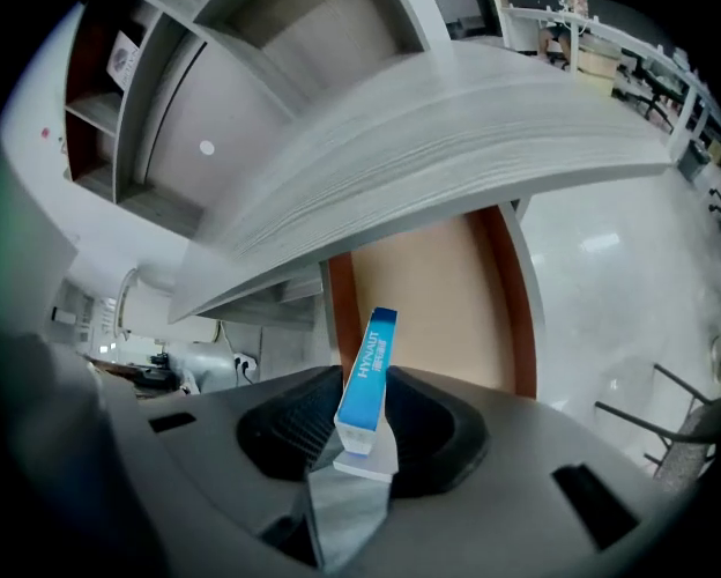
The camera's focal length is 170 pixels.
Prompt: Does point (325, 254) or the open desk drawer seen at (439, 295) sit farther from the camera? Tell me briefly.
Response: The open desk drawer seen at (439, 295) lies farther out.

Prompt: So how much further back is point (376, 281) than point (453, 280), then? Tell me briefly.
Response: Looks like 44 mm.

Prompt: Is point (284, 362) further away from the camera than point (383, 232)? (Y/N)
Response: Y.

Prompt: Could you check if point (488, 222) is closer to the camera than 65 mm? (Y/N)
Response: N.

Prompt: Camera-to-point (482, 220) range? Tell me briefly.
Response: Depth: 163 mm.

